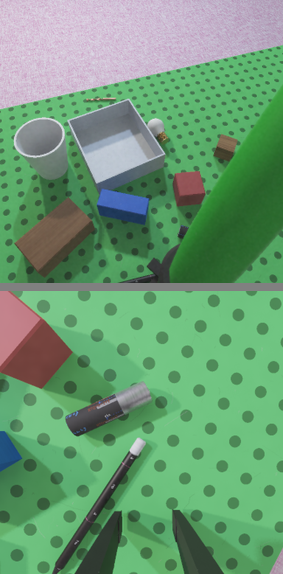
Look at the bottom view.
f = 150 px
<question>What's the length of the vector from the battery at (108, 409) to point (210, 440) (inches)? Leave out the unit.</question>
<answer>3.5</answer>
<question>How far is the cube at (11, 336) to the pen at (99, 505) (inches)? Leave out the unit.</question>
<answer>4.9</answer>
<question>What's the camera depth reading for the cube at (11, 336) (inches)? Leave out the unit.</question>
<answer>3.6</answer>
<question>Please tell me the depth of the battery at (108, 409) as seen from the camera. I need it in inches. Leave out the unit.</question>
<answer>4.5</answer>
